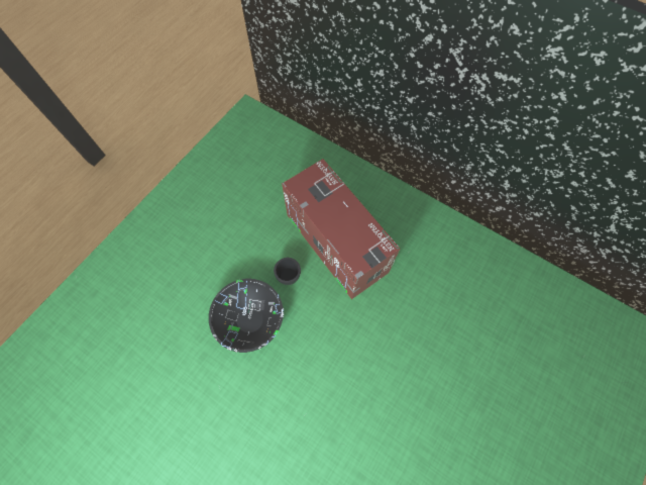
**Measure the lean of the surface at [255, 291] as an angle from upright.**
approx. 42°

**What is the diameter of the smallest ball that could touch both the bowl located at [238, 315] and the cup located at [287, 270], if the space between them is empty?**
approx. 2.1 centimeters

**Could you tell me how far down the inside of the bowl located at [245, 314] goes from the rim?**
approx. 4.5 centimeters

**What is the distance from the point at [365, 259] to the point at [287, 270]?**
approx. 20.1 centimeters

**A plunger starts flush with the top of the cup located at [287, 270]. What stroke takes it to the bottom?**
approx. 3.5 centimeters

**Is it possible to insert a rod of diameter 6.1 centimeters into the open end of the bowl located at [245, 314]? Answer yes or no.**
yes

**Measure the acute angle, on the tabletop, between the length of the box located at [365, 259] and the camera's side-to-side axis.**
approx. 54°

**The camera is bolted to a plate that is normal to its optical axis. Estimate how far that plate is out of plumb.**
approx. 67°

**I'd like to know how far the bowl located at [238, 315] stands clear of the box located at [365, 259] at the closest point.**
approx. 11.9 centimeters

